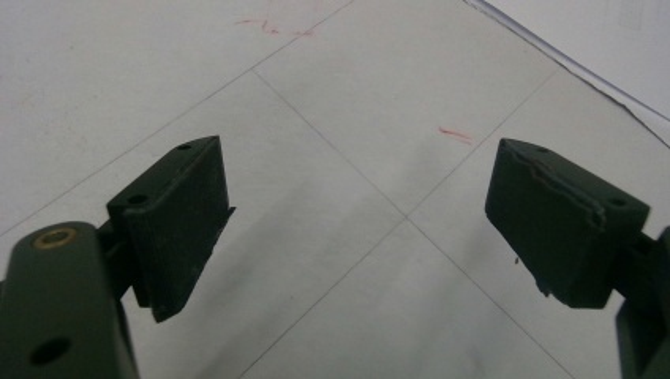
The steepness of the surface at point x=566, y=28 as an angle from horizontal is 1 deg.
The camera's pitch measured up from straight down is 22 deg.
